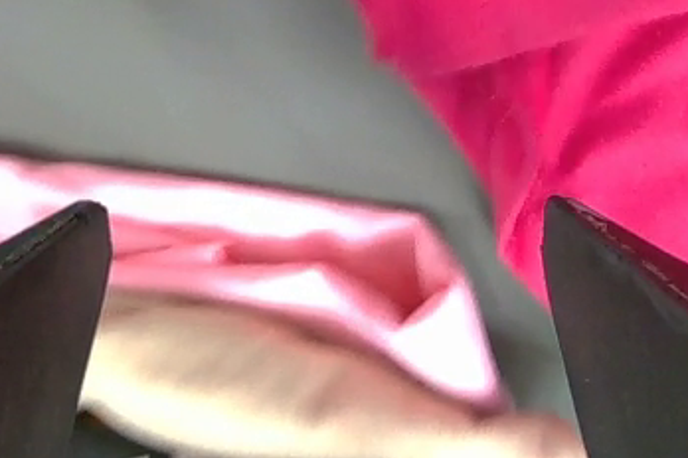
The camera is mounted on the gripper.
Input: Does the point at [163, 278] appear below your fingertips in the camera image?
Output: Yes.
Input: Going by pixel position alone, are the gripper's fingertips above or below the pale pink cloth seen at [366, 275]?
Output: Above.
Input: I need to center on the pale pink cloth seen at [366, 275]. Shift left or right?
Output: Right.
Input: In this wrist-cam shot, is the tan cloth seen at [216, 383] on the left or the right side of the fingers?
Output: Left.
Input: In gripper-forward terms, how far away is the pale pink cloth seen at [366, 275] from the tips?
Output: 2.2 cm.
